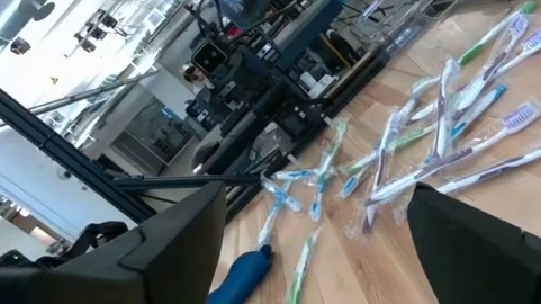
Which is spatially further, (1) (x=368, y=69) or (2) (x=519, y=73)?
(1) (x=368, y=69)

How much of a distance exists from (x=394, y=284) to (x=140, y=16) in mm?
4862

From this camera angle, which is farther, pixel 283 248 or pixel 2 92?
pixel 2 92

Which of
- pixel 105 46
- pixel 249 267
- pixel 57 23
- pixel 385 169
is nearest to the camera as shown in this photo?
pixel 385 169

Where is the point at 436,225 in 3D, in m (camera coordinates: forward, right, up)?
(0.088, 0.041, -0.018)

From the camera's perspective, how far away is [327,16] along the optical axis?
1.158m

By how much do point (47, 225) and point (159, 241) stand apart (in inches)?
171.92

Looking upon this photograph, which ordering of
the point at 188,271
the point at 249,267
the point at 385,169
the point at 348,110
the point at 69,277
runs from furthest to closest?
the point at 348,110 > the point at 249,267 > the point at 385,169 > the point at 188,271 > the point at 69,277

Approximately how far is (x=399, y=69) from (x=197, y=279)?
0.642m

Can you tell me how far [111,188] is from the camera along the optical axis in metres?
0.776

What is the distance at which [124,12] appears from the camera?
446.1cm

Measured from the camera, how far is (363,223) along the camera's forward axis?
41.2cm

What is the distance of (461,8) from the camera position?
57.5cm

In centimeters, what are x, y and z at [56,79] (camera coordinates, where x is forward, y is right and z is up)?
(436.3, -251.8, 85.8)

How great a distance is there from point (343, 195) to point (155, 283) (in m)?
0.443

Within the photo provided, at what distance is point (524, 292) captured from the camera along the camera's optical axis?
62 millimetres

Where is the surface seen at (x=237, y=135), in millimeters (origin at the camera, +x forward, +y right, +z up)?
(795, -69, 36)

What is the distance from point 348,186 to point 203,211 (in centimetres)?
42.8

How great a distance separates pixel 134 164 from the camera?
4.581 m

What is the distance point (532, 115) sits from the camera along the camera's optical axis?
32.5cm

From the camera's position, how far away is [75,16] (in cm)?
432.3

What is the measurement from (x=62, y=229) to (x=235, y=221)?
368.7 centimetres

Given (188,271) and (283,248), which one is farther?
(283,248)
